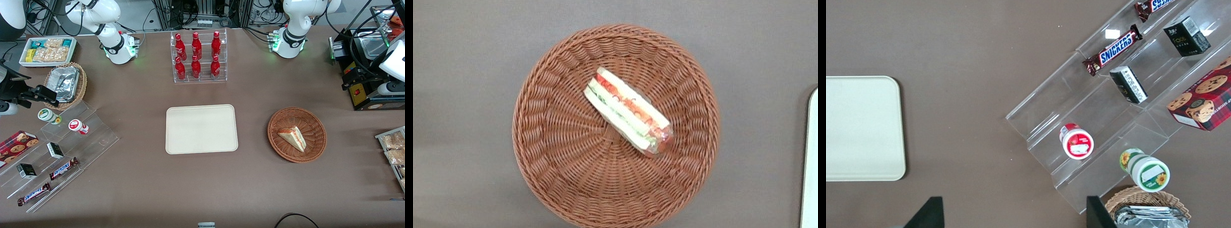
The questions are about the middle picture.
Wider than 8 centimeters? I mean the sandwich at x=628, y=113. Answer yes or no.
No.
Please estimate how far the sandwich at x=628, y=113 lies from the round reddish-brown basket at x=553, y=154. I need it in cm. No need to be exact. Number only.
16
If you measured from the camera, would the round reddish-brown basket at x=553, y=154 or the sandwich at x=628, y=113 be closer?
sandwich
